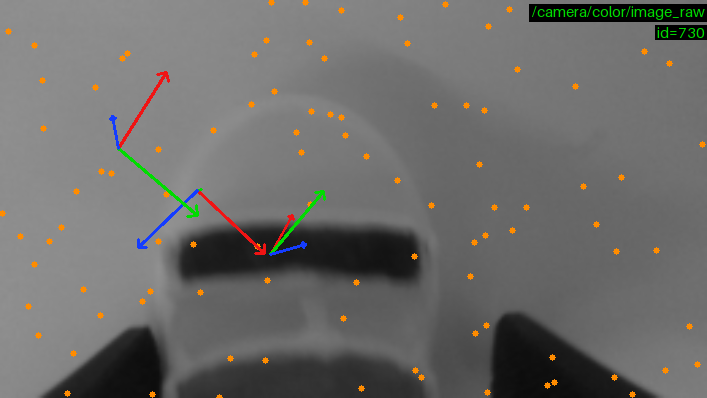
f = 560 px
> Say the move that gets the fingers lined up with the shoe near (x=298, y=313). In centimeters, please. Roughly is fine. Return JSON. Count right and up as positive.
{"right_cm": -1, "up_cm": 2}
